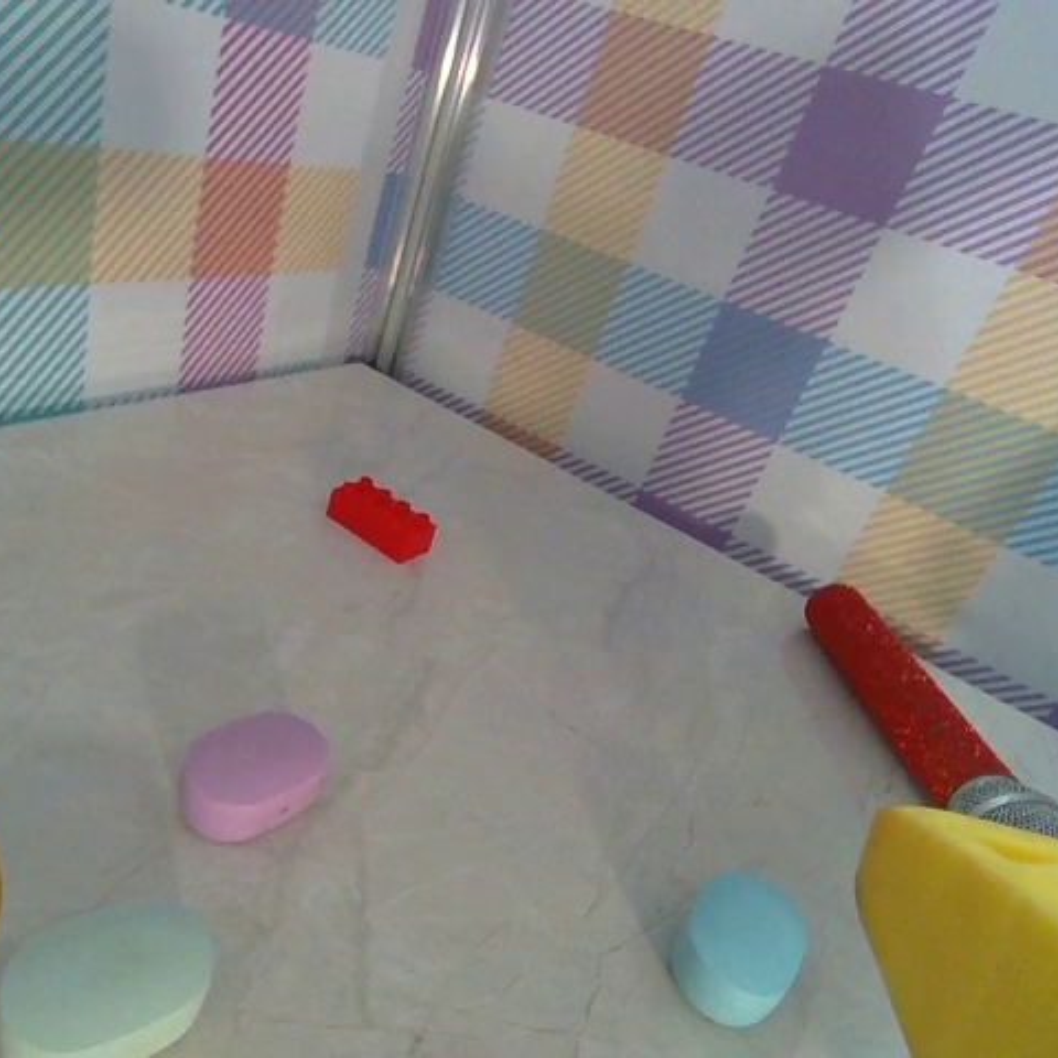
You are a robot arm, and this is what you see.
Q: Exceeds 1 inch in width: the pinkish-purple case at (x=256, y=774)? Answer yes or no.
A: yes
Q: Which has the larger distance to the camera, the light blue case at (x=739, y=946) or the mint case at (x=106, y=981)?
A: light blue case
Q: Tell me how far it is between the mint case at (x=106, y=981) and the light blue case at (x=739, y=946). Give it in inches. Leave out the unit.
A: 8.6
